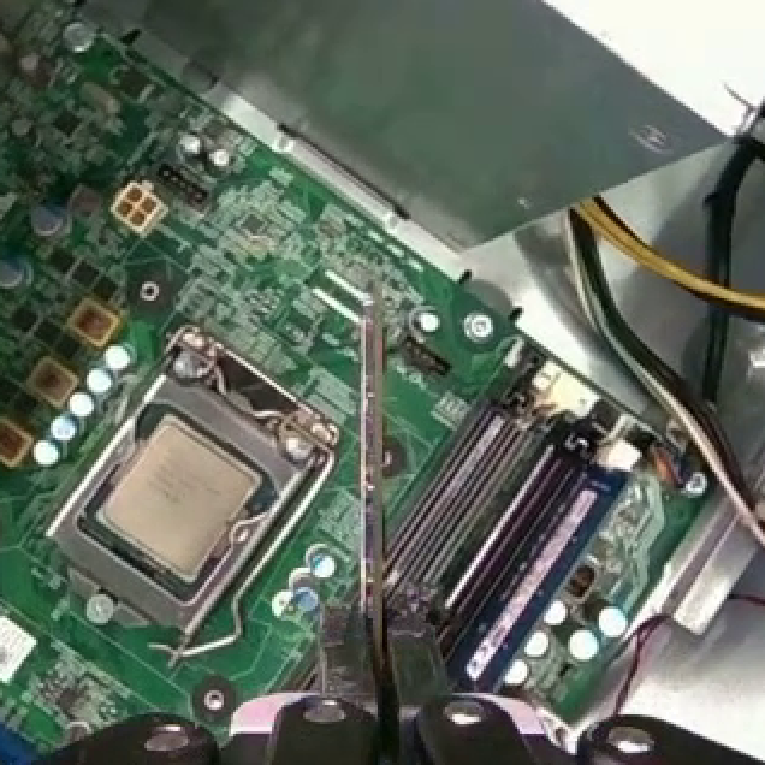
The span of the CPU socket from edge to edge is 4.7 centimetres.
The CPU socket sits 24.1 centimetres from the camera.
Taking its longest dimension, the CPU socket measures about 6.6 centimetres.
